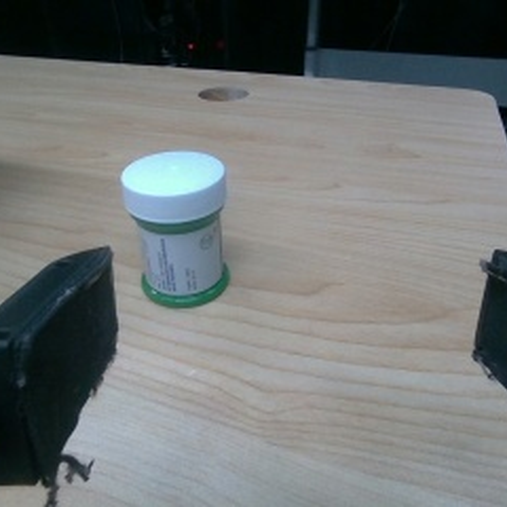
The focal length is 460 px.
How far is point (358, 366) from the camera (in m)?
0.167
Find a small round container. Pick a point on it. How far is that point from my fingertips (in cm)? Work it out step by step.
Where the fingertips would meet: at (286, 280), depth ≈ 11.2 cm
Small round container: at (174, 180), depth ≈ 17.2 cm
Forward = object depth - fingertip depth = 17.2 - 11.2 = 6.0 cm
Right of the fingertips ≈ -3.7 cm
Down from the fingertips ≈ -3.4 cm
Distance = sqrt(forward^2 + right^2 + down^2) = sqrt(6.0^2 + (-3.7)^2 + (-3.4)^2) = 7.8 cm
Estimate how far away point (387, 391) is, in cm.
15.7
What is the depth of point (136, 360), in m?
0.171
